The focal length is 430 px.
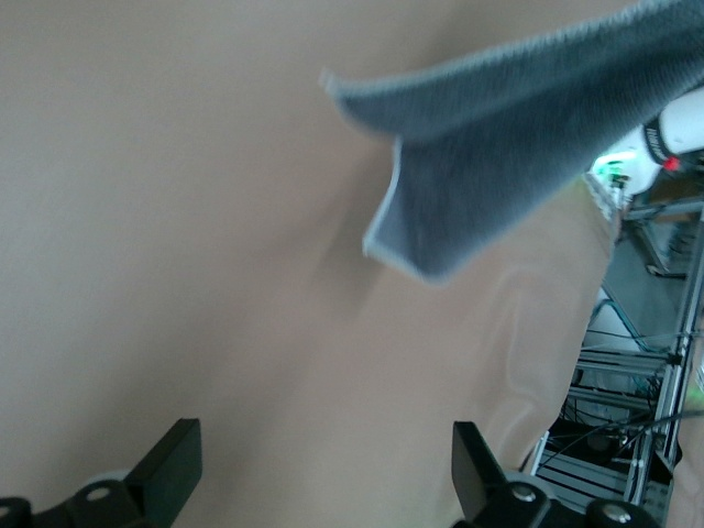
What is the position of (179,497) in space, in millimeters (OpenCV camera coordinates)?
(-55, 72, 132)

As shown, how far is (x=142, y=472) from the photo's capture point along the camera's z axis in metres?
0.115

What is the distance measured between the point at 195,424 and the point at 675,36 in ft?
0.868

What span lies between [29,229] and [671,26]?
0.977 feet

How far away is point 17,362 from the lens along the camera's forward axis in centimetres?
17.1

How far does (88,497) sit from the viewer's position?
10.2cm

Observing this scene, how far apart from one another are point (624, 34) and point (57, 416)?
0.307m

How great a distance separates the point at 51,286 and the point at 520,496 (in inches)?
7.65

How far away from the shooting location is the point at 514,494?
0.103m

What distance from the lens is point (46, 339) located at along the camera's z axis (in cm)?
17.8

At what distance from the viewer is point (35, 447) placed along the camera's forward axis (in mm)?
173

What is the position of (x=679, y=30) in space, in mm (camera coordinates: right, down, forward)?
(148, -109, 194)

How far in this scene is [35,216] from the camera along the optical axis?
18.2 centimetres

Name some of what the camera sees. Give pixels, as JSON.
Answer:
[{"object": "grey towel", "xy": [518, 153]}]

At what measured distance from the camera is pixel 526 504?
0.326 ft
